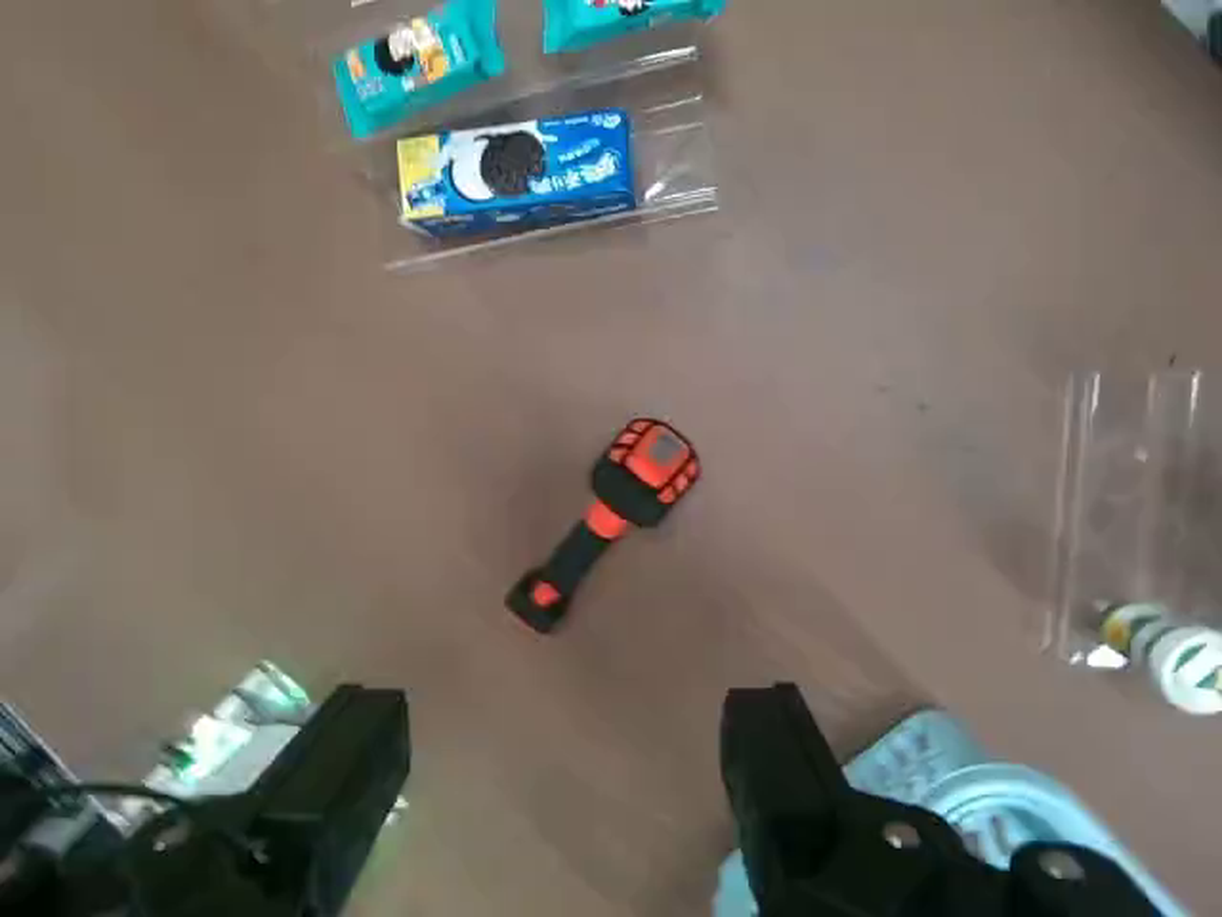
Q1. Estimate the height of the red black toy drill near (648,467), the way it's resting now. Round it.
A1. I'd say 9 cm.

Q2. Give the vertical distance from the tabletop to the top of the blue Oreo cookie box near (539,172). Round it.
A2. It reaches 9 cm.

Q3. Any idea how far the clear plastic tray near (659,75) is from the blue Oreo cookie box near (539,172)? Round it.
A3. roughly 15 cm

